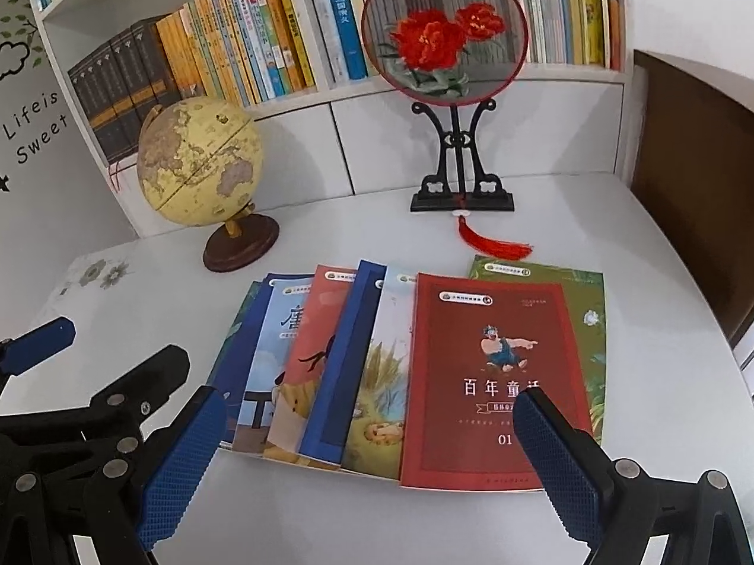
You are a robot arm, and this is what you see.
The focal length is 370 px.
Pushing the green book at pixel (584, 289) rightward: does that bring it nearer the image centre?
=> no
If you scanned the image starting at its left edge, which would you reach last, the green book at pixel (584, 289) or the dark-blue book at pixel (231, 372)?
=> the green book
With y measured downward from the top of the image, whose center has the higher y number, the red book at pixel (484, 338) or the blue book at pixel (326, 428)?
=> the blue book
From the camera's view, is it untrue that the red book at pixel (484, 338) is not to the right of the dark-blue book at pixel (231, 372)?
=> yes
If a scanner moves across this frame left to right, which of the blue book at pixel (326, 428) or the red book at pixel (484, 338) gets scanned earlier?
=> the blue book
